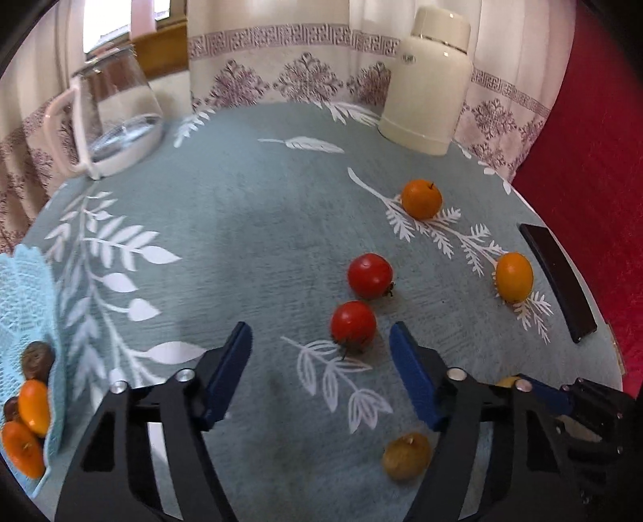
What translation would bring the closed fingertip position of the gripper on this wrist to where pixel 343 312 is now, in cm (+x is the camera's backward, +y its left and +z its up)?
(-0.2, -1.3, 0.8)

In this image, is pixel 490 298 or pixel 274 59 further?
pixel 274 59

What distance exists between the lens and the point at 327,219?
0.207 metres

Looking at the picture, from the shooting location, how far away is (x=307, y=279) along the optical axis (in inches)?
6.65

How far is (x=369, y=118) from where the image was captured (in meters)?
0.390

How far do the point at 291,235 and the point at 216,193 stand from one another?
0.308 ft

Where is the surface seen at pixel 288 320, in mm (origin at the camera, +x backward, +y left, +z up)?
(-149, 19, -35)

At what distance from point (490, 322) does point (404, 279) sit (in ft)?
0.263

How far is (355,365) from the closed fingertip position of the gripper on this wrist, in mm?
33

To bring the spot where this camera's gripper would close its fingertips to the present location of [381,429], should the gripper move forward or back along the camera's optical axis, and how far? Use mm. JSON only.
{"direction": "back", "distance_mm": 20}

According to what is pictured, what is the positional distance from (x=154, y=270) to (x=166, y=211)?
0.234 feet

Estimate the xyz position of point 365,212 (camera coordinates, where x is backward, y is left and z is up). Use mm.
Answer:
(-216, -41, 45)

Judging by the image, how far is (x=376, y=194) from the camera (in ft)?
0.769

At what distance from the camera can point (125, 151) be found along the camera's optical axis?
0.244 m

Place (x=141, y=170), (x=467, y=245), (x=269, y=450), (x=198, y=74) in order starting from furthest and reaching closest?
(x=198, y=74), (x=141, y=170), (x=467, y=245), (x=269, y=450)

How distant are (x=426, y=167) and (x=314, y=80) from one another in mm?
328

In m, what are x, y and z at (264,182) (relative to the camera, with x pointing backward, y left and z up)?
(-0.233, 0.055, 0.081)

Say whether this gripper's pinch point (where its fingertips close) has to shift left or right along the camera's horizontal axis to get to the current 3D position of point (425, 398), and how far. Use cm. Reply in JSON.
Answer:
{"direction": "right", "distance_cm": 3.7}

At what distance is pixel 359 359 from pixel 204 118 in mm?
441

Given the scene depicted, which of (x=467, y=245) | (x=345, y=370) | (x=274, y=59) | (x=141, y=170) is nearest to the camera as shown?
(x=345, y=370)

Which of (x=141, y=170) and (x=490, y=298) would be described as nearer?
(x=490, y=298)

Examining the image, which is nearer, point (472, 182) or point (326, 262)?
point (326, 262)

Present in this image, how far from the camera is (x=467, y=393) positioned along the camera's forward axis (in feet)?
0.201

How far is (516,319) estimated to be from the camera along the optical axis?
0.514ft

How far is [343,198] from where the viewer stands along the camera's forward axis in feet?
0.738

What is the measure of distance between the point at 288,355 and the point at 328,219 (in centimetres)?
11.8

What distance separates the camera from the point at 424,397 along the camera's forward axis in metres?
0.072
